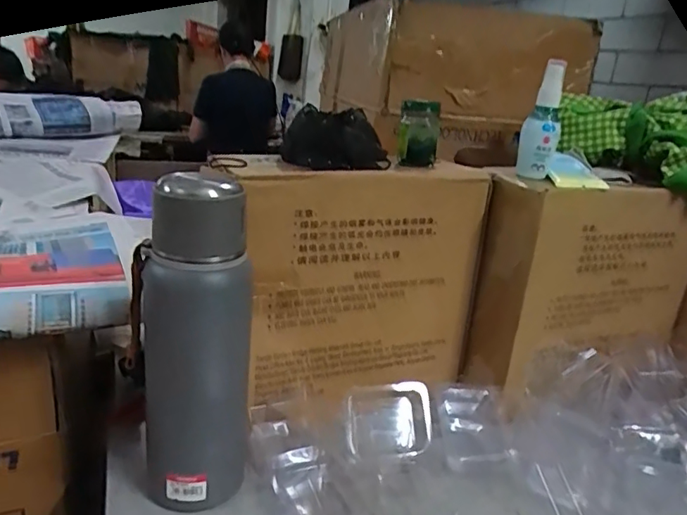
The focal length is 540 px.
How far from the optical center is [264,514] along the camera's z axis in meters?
0.457

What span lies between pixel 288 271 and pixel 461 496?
0.257 m

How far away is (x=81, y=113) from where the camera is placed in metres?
1.298

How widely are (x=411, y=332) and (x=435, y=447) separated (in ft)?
0.404

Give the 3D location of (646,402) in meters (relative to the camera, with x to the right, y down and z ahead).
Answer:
(0.319, 0.153, 0.564)

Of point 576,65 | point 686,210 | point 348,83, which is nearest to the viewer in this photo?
point 686,210

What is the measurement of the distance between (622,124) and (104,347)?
67.3 centimetres

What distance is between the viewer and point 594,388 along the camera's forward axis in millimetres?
613

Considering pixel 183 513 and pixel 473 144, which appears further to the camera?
pixel 473 144

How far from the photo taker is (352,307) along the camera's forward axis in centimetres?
55.9

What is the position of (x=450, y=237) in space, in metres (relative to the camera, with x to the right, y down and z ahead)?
(0.115, -0.022, 0.579)

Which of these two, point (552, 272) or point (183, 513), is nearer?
point (183, 513)

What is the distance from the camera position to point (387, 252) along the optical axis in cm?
55.6

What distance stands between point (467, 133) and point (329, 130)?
13.44 inches

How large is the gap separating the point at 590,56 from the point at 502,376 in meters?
0.503

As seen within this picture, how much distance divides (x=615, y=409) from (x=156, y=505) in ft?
1.516

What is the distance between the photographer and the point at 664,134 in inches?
23.56

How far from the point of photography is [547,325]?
0.593 m

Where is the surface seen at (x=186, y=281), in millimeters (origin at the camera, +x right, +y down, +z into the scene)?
(-115, 17, 397)

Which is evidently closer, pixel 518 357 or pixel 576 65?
pixel 518 357

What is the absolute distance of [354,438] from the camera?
54.0cm

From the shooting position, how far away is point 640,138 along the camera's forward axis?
2.032 ft

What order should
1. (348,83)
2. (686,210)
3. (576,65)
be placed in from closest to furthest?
(686,210), (576,65), (348,83)
